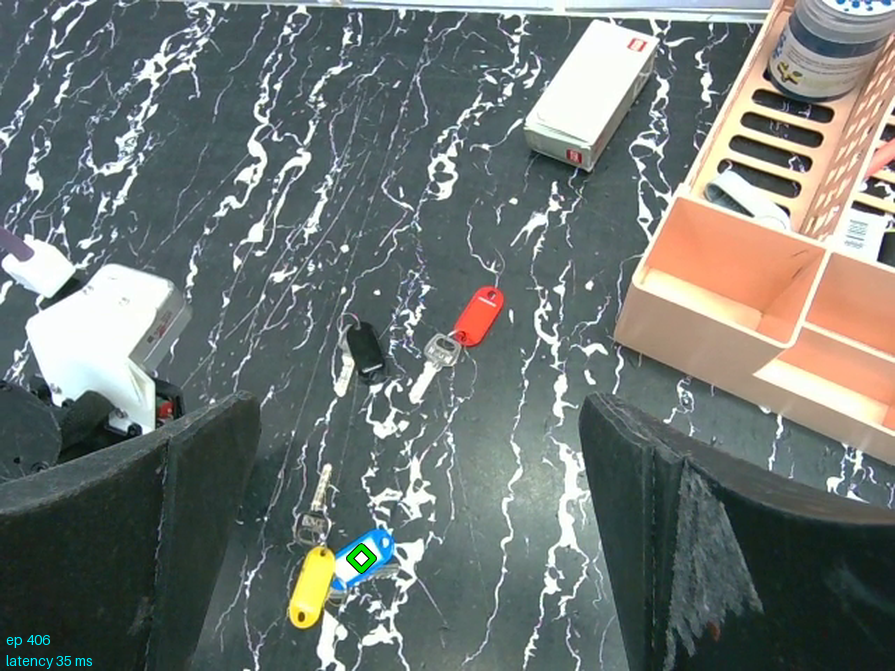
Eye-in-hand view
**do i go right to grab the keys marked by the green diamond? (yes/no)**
no

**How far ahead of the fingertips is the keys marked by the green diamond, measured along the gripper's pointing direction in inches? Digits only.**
1.3

